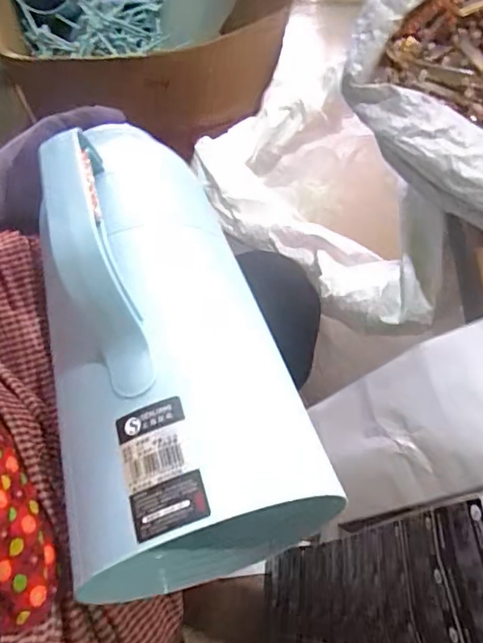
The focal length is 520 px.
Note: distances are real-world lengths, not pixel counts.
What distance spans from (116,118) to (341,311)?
0.876 feet

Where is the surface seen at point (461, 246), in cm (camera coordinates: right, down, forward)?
(17.5, -6.2, 42.1)

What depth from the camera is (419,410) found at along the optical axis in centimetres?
37.7

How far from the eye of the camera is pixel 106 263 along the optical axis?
0.248m

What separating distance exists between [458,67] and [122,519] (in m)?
0.442

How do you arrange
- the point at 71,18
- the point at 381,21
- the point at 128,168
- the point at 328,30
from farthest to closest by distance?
the point at 328,30 > the point at 71,18 > the point at 381,21 > the point at 128,168

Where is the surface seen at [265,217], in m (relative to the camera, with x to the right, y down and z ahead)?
(0.027, -0.123, 0.596)

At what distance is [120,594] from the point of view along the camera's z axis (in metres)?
0.282

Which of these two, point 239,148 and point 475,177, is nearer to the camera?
point 475,177

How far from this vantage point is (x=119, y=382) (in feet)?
0.828

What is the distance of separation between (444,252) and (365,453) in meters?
0.178

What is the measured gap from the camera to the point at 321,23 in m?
1.759

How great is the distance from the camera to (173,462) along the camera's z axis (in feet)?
0.753

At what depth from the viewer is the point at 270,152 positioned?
0.668 meters

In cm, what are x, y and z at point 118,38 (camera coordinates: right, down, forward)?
(-23.2, -53.3, 92.0)

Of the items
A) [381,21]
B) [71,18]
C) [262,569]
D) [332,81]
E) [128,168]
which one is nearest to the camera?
[128,168]

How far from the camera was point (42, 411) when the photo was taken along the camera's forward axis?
42.7cm

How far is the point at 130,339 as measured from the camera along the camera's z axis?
10.00 inches

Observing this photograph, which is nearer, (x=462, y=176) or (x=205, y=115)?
(x=462, y=176)

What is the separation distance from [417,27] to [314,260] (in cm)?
23.7

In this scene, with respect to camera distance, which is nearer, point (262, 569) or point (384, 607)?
point (384, 607)

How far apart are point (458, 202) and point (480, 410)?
0.516 ft

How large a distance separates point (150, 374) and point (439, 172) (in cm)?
28.0
